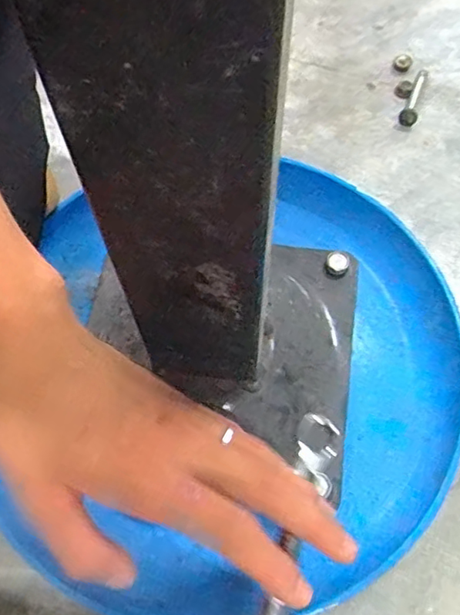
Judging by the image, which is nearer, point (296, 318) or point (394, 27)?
point (296, 318)

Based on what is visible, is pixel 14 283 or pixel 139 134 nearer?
pixel 139 134

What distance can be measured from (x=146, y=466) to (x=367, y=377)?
0.182m

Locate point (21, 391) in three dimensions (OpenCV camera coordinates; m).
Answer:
(-0.080, 0.032, 0.214)

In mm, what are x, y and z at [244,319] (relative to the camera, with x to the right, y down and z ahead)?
(6, 5, 240)

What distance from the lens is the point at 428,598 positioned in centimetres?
30.0

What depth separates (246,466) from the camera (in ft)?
0.746

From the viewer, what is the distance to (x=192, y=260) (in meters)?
0.203

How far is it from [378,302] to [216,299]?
0.571 feet

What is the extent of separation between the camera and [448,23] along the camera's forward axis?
506 mm

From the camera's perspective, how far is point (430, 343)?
0.348m

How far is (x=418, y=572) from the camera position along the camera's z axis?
305mm

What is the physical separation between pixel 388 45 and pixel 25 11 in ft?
1.475

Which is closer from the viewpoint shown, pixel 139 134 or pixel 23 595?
pixel 139 134

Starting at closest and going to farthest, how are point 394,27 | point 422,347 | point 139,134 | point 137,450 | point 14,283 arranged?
point 139,134, point 137,450, point 14,283, point 422,347, point 394,27

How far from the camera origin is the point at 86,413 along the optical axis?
0.213 metres

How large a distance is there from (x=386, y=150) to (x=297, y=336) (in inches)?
7.74

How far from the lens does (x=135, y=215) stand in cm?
18.2

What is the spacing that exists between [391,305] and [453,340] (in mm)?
45

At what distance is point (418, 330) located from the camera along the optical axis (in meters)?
0.355

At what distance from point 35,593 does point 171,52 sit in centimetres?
29.1

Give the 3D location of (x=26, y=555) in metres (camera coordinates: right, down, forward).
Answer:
(-0.104, 0.126, 0.283)

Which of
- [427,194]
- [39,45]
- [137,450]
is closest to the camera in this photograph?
[39,45]
